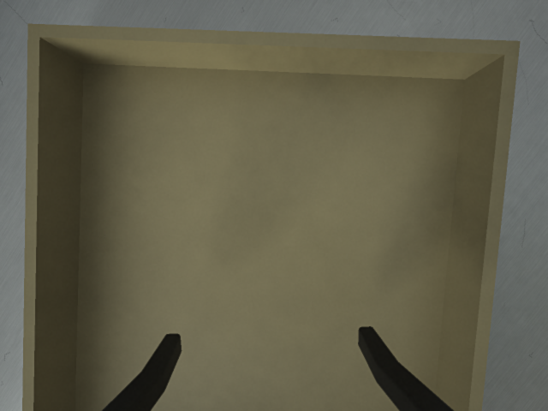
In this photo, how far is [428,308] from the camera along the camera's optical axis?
15.9 centimetres

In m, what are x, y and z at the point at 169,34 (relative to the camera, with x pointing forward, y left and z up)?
(0.130, 0.044, 0.072)

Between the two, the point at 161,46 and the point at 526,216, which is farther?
the point at 526,216

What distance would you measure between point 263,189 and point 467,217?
3.84 inches

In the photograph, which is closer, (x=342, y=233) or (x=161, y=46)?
(x=161, y=46)

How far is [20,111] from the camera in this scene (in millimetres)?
168

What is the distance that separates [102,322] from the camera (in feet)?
0.554

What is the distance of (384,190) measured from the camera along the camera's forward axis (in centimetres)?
15.7

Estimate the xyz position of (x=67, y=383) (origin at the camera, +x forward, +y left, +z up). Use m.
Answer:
(0.165, 0.111, -0.095)

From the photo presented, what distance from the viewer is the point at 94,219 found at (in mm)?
166

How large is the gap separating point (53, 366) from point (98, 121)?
0.416 ft

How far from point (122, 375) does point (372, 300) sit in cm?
14.2

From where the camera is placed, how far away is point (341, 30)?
0.156 metres

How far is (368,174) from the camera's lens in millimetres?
157

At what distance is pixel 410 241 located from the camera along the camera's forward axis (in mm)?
157

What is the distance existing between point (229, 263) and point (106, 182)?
0.078 m
